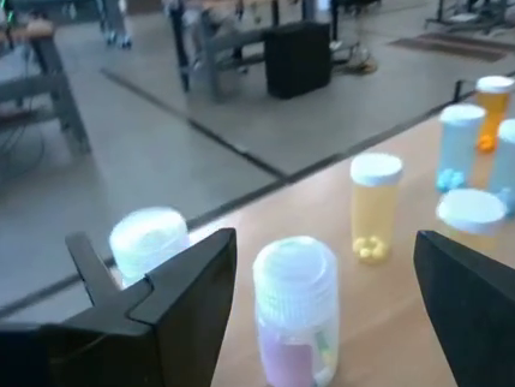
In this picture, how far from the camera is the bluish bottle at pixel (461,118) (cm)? That's 26.5 cm.
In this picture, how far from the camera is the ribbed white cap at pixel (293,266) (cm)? That's 15.0 cm.
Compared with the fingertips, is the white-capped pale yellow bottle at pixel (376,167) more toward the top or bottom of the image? The white-capped pale yellow bottle at pixel (376,167) is nearer the top of the image than the fingertips.
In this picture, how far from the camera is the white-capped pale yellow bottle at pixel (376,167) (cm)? That's 20.7 cm.
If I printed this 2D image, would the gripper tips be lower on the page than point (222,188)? Yes.
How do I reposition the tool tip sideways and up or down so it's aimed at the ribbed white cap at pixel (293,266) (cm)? 1.2 cm left and 2.6 cm down.
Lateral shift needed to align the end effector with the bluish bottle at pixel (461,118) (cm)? It comes to 10.1 cm right.
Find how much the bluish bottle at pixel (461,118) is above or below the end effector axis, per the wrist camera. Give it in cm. Target offset 0.5 cm up.
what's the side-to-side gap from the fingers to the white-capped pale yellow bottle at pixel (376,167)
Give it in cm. Close to 3.1 cm right.
